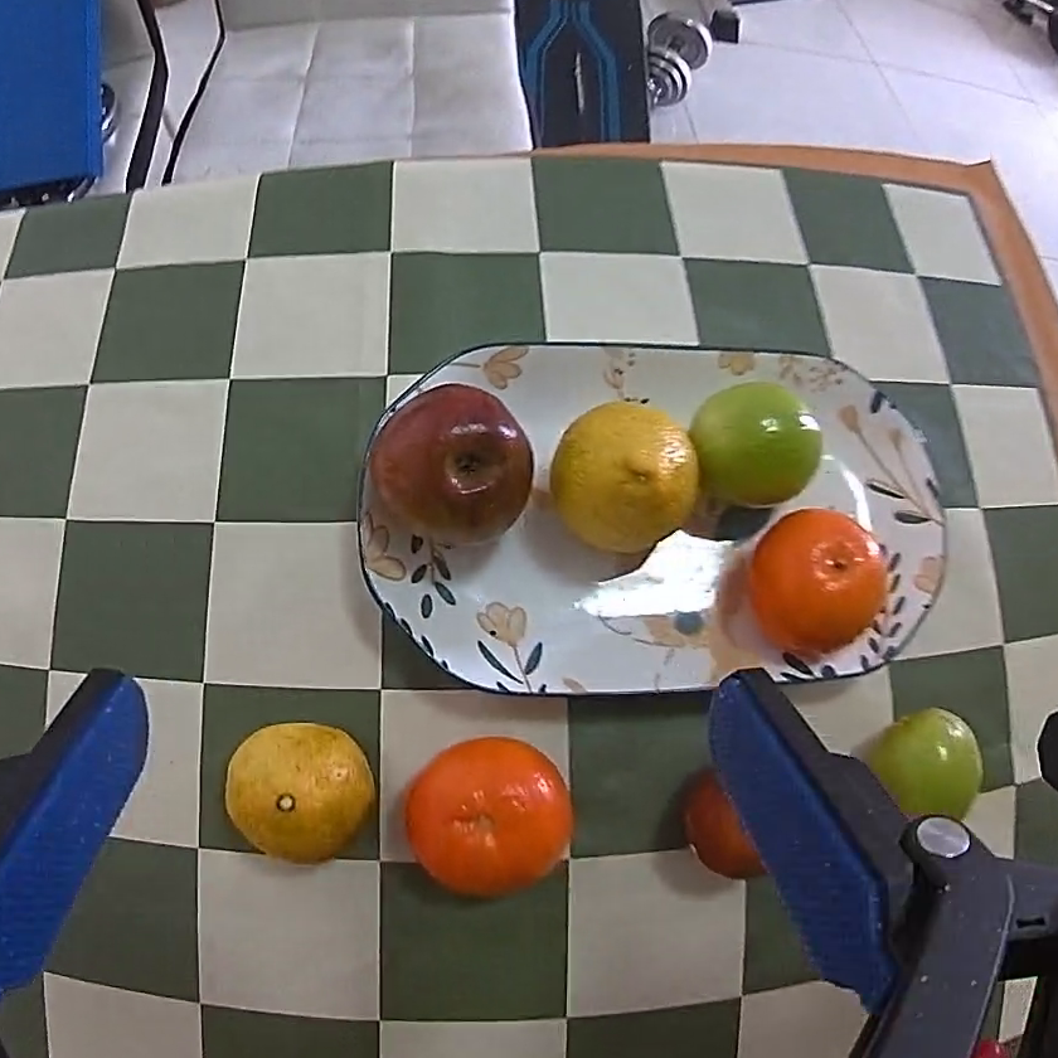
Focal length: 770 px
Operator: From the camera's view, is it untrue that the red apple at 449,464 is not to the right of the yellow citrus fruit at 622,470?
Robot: no
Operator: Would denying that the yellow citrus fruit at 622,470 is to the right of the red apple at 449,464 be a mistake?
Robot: yes
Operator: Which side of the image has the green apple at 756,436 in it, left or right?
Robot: right
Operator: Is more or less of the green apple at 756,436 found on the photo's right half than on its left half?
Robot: more
